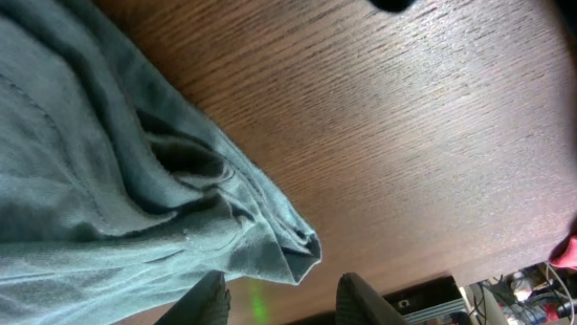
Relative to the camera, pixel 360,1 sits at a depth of 85 mm.
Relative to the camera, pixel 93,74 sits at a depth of 77 mm.
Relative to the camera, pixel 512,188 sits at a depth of 188 mm.
